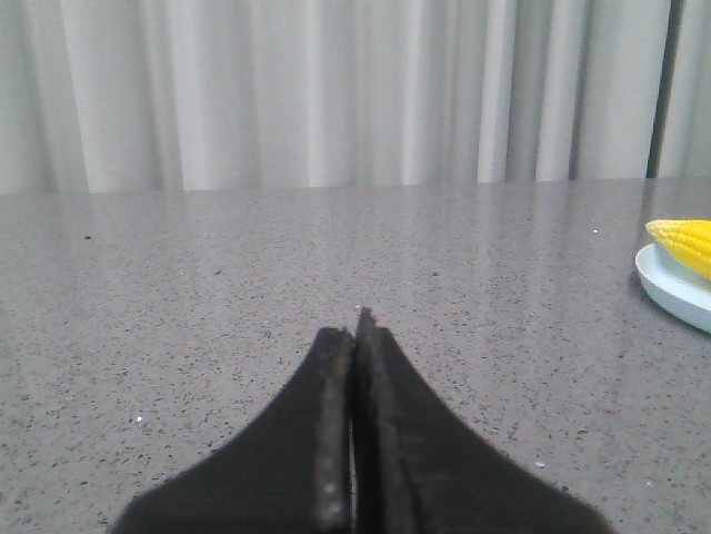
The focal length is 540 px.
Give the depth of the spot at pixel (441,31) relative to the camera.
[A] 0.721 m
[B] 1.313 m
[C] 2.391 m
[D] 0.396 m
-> A
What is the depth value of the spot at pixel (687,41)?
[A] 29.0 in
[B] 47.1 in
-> A
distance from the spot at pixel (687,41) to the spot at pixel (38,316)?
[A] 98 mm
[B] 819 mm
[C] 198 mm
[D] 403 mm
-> B
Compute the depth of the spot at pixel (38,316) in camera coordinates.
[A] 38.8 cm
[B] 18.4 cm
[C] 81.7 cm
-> A
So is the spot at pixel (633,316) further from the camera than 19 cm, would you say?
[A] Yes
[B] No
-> A
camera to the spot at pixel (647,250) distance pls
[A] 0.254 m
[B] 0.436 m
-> B
